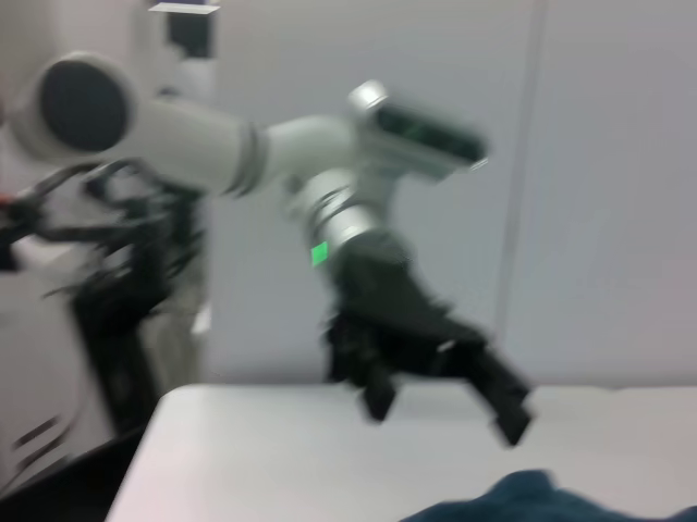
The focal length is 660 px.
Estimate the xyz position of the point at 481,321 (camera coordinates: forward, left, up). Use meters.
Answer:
(0.901, -0.173, -0.080)

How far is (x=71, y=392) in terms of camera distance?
69.14 inches

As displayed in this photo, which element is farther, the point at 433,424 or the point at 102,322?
the point at 102,322

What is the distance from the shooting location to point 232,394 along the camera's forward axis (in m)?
0.833

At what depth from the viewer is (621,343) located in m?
0.927

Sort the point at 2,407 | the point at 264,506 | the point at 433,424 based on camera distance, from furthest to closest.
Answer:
the point at 2,407 > the point at 433,424 > the point at 264,506

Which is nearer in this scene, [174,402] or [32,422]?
[174,402]

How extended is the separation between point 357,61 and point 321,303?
1.027ft

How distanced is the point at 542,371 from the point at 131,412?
130.7cm

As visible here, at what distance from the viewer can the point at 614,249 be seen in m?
0.894

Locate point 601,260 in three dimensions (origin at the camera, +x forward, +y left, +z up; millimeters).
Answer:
(896, -332, 3)

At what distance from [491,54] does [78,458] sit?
2.119ft

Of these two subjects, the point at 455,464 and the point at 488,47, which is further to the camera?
the point at 488,47

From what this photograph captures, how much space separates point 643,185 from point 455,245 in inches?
10.10

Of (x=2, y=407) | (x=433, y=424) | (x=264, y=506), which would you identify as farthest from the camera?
(x=2, y=407)

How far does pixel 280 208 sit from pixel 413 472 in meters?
0.371

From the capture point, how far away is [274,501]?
589mm

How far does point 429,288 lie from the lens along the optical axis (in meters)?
0.885

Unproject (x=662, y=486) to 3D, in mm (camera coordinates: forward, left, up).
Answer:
(627, -289, -211)

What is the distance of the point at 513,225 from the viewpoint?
0.874 m

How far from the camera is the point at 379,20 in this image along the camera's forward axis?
77.7 cm

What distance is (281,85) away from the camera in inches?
30.98

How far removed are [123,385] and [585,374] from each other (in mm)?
1327
